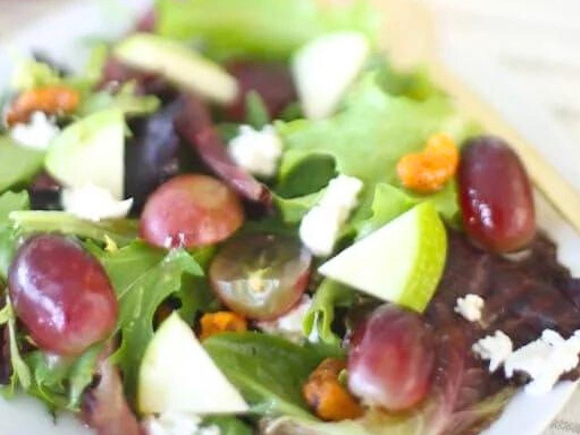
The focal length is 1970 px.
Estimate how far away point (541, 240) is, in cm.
47.3
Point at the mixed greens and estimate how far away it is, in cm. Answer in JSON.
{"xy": [249, 250], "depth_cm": 45.6}
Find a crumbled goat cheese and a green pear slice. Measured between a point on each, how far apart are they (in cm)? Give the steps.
Crumbled goat cheese: at (535, 356), depth ≈ 43.9 cm
Green pear slice: at (395, 259), depth ≈ 44.3 cm
Offset across the image ≈ 3.7 cm
Depth offset = 44.3 − 43.9 = 0.4 cm
Total distance = √(offset across the image² + depth offset²) = √(3.7² + 0.4²) = 3.7 cm
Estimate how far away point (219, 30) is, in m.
0.532
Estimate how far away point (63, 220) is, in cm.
45.9
